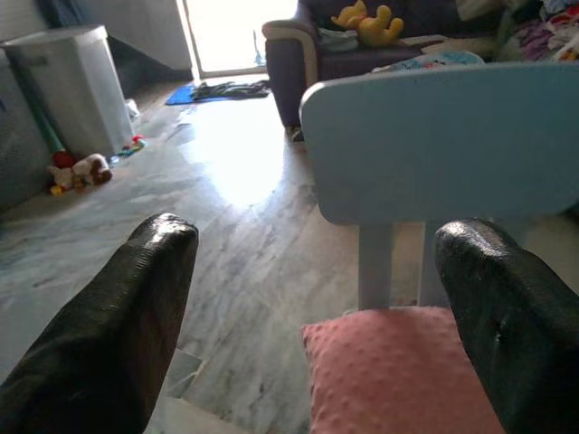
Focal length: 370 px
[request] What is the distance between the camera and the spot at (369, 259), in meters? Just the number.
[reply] 0.509
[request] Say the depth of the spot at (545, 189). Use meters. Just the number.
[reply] 0.450
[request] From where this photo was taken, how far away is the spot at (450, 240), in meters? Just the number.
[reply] 0.094
